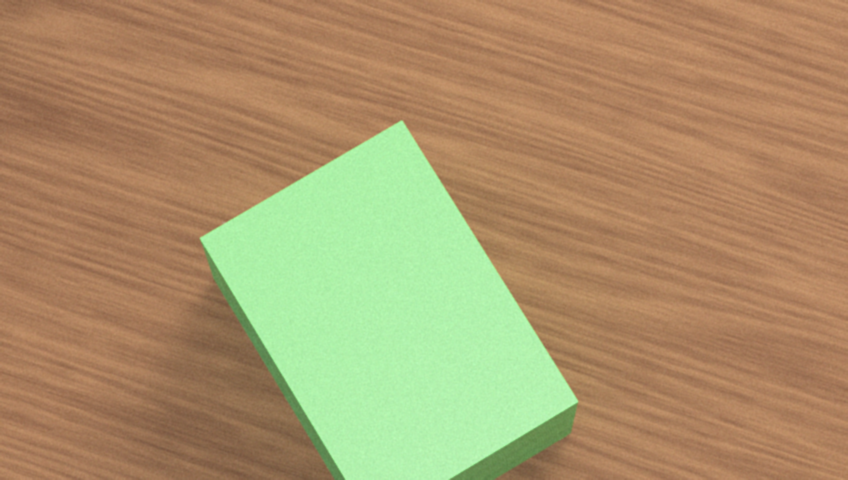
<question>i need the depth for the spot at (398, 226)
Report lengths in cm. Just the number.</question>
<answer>65.1</answer>
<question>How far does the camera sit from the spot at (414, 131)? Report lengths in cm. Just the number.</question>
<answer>69.7</answer>
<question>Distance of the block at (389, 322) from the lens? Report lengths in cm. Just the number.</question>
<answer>64.6</answer>
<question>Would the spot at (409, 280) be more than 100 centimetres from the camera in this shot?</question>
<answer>no</answer>
